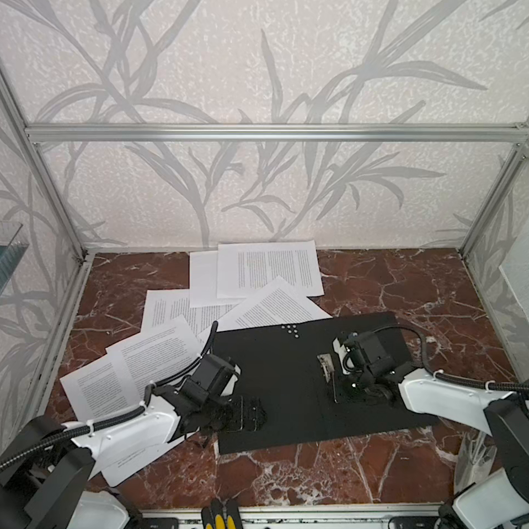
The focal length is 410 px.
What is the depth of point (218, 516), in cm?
75.5
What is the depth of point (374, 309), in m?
1.107
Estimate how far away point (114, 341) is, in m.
1.031
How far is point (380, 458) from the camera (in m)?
0.856
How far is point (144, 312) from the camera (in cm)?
109.0
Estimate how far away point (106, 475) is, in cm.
82.4
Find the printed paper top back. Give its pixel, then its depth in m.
(244, 269), 1.191 m
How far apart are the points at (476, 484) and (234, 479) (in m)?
0.446
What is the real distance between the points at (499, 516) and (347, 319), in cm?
58.3
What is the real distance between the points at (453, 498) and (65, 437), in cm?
59.6
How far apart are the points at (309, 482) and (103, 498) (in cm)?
41.0
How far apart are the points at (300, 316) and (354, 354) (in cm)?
32.2
